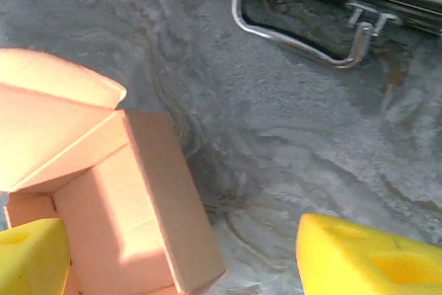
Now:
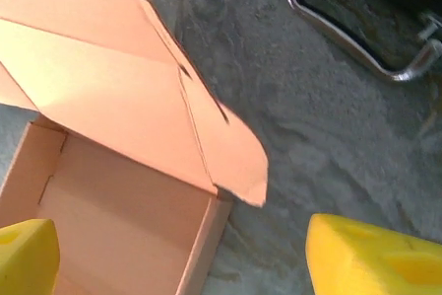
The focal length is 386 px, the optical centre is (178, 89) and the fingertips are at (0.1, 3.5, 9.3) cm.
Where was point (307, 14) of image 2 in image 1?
[256, 31]
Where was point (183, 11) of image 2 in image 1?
[154, 59]
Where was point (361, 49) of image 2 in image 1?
[310, 48]
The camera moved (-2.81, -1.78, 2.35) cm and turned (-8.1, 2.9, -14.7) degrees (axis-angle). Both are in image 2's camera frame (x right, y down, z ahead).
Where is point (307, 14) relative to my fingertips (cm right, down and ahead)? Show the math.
In image 1: (256, 31)
Lens distortion: small
With the camera's turn undone = (256, 31) rotated by (8.1, -2.9, 14.7) degrees = (257, -5)
Disparity in x = 257 − 307 = -50 px
Pixels from centre = 257 − 178 = 79 px
Depth = (focal length × move right − pixels from centre × move ahead) ÷ disparity = (386 × (-2.81) − 79 × 2.35) ÷ (-50) = (-1084.66 − 185.65) ÷ (-50) = -1270.31 ÷ (-50) = 25.4 cm
Right of the camera = (x − centre x) × depth ÷ focal length = (307 − 178) × 25.4 ÷ 386 = 8.5 cm
Down from the camera = (y − centre y) × depth ÷ focal length = (14 − 89) × 25.4 ÷ 386 = -4.9 cm
From the fingertips = (right, down, depth) − fingertips = (8.5, -4.9, 25.4) − (0.1, 3.5, 9.3) = (8.4, -8.4, 16.1) cm
Between the fingers? no
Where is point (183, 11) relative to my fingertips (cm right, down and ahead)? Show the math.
In image 1: (154, 59)
Lens distortion: small
With the camera's turn undone = (154, 59) rotated by (8.1, -2.9, 14.7) degrees = (149, -4)
Disparity in x = 149 − 183 = -34 px
Pixels from centre = 149 − 178 = -29 px
Depth = (focal length × move right − pixels from centre × move ahead) ÷ disparity = (386 × (-2.81) − (-29) × 2.35) ÷ (-34) = (-1084.66 − (-68.15)) ÷ (-34) = -1016.51 ÷ (-34) = 29.9 cm
Right of the camera = (x − centre x) × depth ÷ focal length = (183 − 178) × 29.9 ÷ 386 = 0.4 cm
Down from the camera = (y − centre y) × depth ÷ focal length = (11 − 89) × 29.9 ÷ 386 = -6.0 cm
From the fingertips = (right, down, depth) − fingertips = (0.4, -6.0, 29.9) − (0.1, 3.5, 9.3) = (0.3, -9.5, 20.6) cm
Between the fingers? no
